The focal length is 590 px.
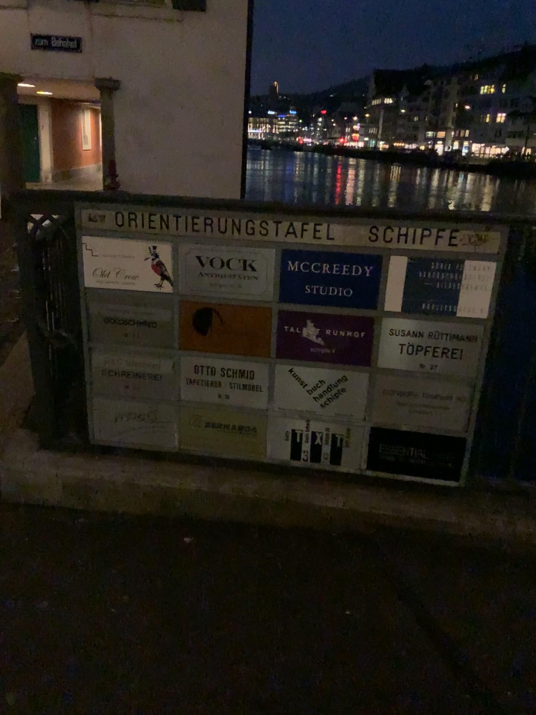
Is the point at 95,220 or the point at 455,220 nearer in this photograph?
the point at 455,220

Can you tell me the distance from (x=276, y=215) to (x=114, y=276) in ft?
2.00

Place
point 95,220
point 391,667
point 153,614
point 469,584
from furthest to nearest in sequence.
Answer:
point 95,220
point 469,584
point 153,614
point 391,667

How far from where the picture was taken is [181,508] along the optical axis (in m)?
2.22

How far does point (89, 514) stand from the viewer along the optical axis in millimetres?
2244

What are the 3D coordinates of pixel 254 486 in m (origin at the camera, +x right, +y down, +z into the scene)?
(-0.05, 0.51, 2.19)

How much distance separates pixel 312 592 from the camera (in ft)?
6.02

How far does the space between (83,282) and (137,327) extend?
239 millimetres

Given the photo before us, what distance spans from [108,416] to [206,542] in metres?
0.61

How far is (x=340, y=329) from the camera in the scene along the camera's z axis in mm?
1999

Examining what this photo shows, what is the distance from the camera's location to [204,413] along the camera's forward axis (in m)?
2.19

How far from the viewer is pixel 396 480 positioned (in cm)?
217

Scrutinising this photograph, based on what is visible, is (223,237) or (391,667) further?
(223,237)

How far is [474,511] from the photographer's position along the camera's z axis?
2.11 m

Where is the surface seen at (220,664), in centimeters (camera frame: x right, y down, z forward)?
(-12, 85, 159)

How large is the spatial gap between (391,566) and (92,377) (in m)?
1.26

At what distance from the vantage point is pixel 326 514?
214 cm

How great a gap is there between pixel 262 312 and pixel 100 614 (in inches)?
42.0

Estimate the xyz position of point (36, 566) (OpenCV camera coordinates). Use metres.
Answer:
(-0.77, 0.72, 1.97)

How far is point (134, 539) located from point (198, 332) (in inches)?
30.3

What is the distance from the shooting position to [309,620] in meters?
1.73

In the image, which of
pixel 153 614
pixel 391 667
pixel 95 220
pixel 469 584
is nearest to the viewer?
pixel 391 667
